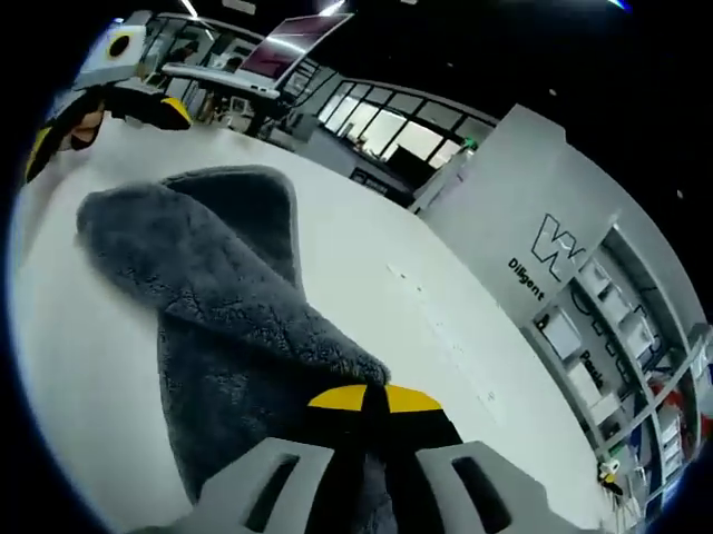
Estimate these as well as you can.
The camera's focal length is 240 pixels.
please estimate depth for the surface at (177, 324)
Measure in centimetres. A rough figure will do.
10 cm

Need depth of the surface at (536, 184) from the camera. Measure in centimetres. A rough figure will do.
197 cm

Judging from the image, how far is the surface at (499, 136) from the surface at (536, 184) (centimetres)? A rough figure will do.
73 cm

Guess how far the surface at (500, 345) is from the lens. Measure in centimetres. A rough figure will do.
46 cm

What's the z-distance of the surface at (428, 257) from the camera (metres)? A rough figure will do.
0.59 m

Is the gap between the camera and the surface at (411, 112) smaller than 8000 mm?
Yes

